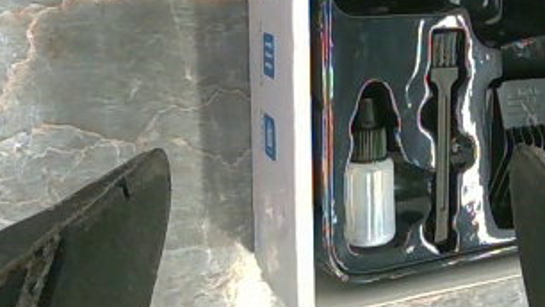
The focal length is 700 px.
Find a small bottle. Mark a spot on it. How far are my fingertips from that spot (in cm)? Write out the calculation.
Where the fingertips would meet: at (338, 165), depth ≈ 14.9 cm
Small bottle: at (369, 199), depth ≈ 25.1 cm
Forward = object depth - fingertip depth = 25.1 - 14.9 = 10.2 cm
Right of the fingertips ≈ 1.0 cm
Down from the fingertips ≈ 2.5 cm
Total distance = √(forward² + right² + down²) = √(10.2² + 1.0² + 2.5²) = 10.5 cm
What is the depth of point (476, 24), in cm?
29.2
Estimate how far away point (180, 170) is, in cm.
27.6
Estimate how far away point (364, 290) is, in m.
0.25
